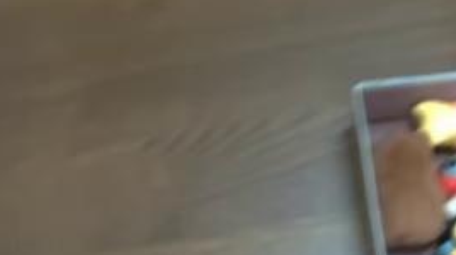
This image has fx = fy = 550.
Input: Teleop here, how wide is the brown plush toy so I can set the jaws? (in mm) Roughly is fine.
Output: 51 millimetres.
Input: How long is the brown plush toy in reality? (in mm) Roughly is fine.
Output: 103 millimetres.
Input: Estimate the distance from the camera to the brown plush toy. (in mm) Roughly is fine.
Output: 478 millimetres.
